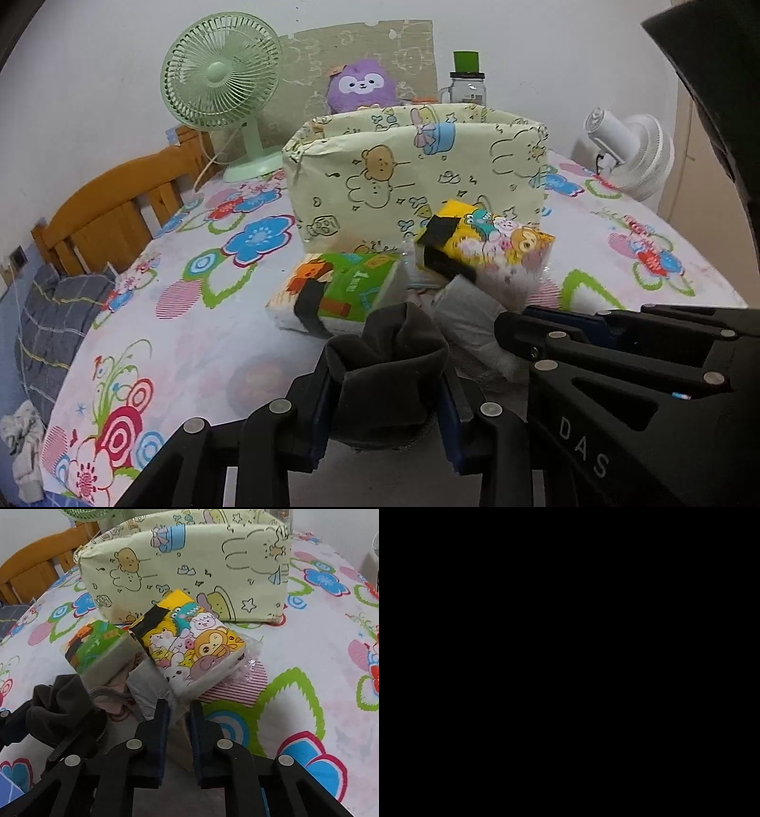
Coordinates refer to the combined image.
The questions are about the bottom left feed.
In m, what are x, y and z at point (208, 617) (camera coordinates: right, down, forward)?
(0.013, -0.030, 0.128)

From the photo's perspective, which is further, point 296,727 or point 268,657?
point 268,657

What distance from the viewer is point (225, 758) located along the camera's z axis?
0.238 ft

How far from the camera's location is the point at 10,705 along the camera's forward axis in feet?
0.531

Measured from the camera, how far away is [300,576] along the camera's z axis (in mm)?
245

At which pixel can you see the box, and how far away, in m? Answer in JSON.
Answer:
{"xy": [186, 564], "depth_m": 0.146}

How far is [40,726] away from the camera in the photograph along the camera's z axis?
0.089 metres

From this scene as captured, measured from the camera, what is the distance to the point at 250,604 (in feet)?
0.552

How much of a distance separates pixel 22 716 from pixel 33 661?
0.516 feet

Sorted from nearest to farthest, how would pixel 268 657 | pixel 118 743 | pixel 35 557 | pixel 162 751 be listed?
pixel 162 751 < pixel 118 743 < pixel 268 657 < pixel 35 557

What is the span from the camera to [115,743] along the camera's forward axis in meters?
0.129

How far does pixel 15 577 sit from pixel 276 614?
3.876 ft

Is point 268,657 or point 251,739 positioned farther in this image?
point 268,657

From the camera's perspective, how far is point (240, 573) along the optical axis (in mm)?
146

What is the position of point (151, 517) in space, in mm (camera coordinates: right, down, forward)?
(-52, -212, 230)

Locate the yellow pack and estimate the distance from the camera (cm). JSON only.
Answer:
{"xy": [196, 641], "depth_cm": 12.1}

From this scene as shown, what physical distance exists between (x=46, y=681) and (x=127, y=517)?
24.24 inches

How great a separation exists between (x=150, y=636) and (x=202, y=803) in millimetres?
114

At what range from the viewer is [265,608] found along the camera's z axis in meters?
0.168
